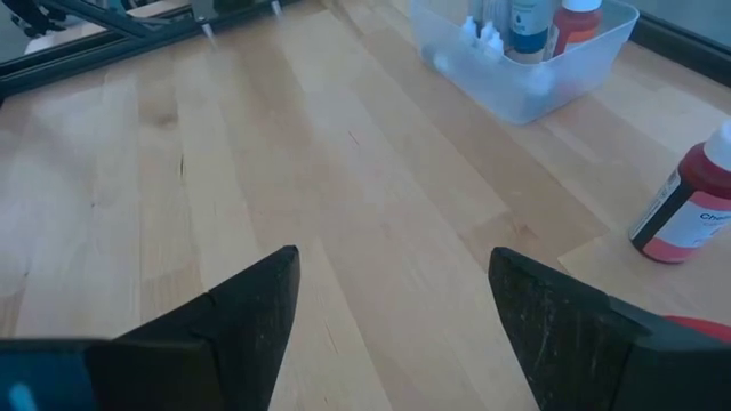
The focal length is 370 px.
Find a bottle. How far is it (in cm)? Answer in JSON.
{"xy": [577, 18], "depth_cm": 29.5}
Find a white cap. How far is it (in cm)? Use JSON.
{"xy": [716, 147], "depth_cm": 17.9}
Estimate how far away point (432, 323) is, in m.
0.234
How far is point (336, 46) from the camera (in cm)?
47.0
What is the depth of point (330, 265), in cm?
27.1
